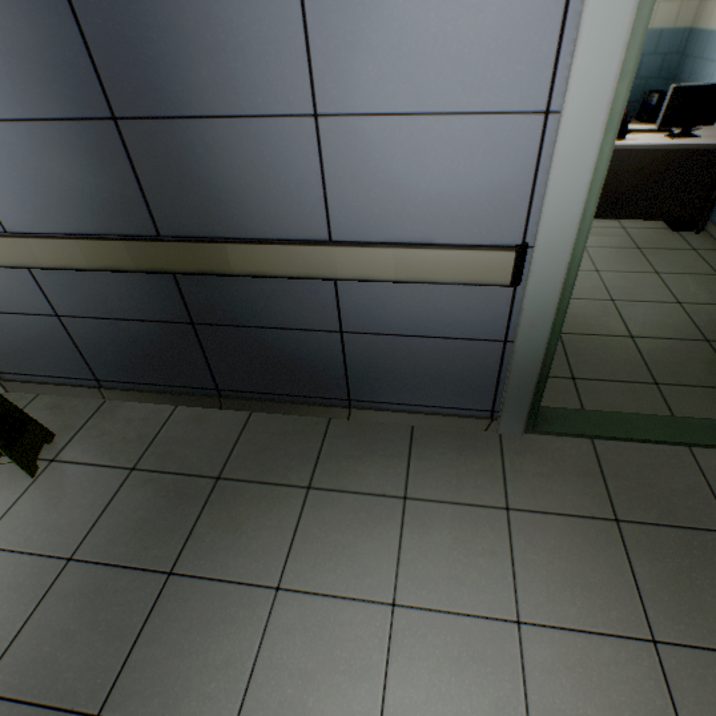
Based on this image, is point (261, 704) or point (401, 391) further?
point (401, 391)

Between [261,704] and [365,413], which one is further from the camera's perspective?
[365,413]

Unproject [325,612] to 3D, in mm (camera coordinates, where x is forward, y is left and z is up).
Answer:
(1764, 130, -1046)

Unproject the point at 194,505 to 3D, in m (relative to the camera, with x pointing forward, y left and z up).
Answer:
(2.21, 0.82, -0.75)

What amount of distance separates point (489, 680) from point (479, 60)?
2.16m

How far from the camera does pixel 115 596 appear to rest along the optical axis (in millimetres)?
1890

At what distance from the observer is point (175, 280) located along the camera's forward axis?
217 centimetres

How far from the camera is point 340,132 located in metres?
1.59

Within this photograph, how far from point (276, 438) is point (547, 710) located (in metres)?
1.72

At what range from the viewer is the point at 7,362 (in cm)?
284

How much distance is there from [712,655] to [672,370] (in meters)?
1.72

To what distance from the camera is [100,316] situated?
95.3 inches

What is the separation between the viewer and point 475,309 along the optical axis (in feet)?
6.41

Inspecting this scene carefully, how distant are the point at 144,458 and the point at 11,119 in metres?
1.69

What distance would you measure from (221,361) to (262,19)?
162cm

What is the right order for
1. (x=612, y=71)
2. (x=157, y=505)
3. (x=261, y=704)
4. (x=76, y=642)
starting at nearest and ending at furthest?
(x=612, y=71), (x=261, y=704), (x=76, y=642), (x=157, y=505)

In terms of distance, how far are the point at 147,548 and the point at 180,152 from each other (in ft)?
5.80

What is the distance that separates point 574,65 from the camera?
4.27 feet

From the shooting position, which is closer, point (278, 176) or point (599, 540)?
point (278, 176)

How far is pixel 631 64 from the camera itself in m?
1.29

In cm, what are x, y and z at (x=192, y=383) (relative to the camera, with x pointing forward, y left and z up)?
(265, 100, -16)

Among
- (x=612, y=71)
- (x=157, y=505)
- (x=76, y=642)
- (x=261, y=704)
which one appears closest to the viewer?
(x=612, y=71)

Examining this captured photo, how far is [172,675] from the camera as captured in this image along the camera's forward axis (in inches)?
64.8
